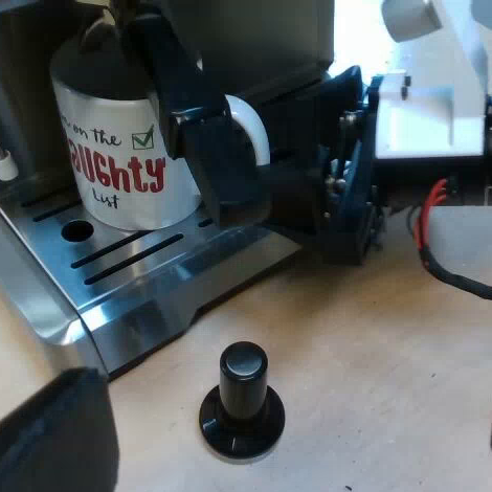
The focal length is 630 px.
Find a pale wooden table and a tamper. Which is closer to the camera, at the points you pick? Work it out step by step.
Pale wooden table: pixel (394, 345), depth ≈ 41.9 cm
Tamper: pixel (243, 403), depth ≈ 33.6 cm
Comparison: 33.6 < 41.9
Closer: tamper
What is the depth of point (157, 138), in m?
0.340
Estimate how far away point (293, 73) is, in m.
0.517
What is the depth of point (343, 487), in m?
0.355
